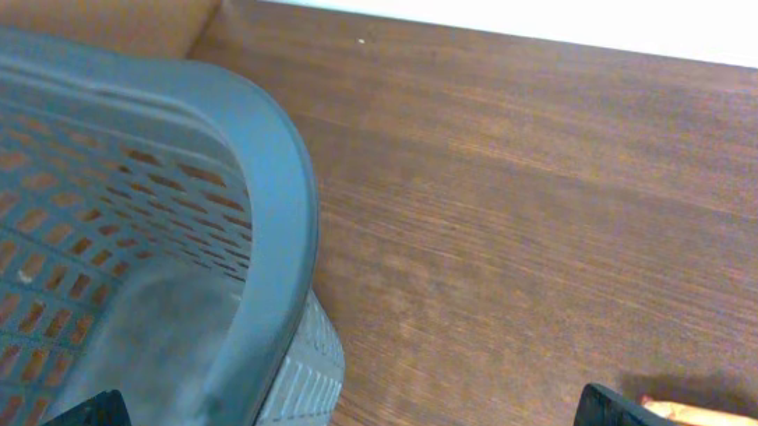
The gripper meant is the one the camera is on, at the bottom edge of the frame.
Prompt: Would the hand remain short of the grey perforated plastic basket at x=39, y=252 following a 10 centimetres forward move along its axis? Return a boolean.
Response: True

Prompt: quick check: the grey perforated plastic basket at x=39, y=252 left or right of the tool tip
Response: Left.

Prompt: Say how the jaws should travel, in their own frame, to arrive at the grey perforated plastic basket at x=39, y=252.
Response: Left by 23.5 centimetres, down by 7.4 centimetres, forward by 22.8 centimetres.

